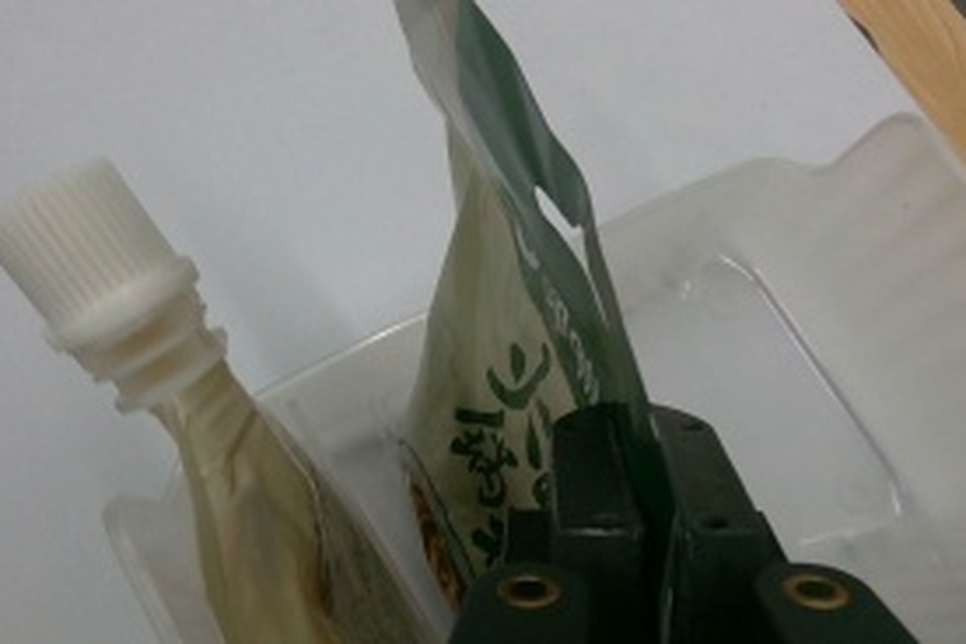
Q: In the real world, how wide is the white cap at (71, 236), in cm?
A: Roughly 1.6 centimeters.
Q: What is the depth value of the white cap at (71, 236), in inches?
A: Maybe 3.4 inches.
